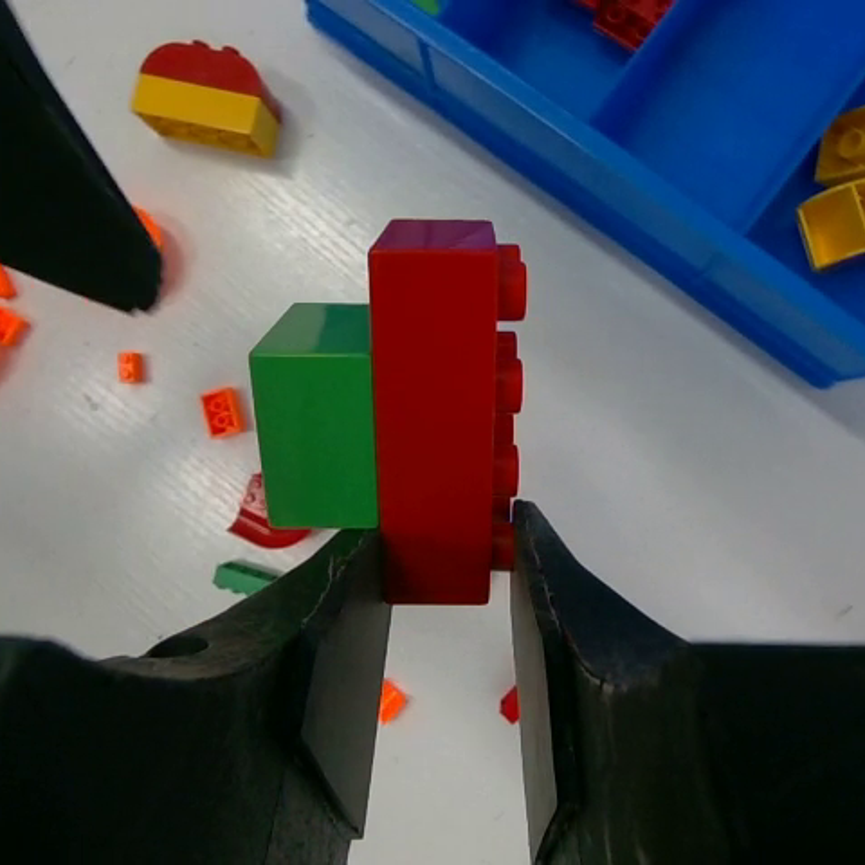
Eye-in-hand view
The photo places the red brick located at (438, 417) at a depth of 11cm.
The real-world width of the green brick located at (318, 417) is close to 2cm.
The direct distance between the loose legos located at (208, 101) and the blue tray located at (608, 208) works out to 20cm.
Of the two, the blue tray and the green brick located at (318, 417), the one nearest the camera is the green brick.
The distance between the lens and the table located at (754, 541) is 36cm.
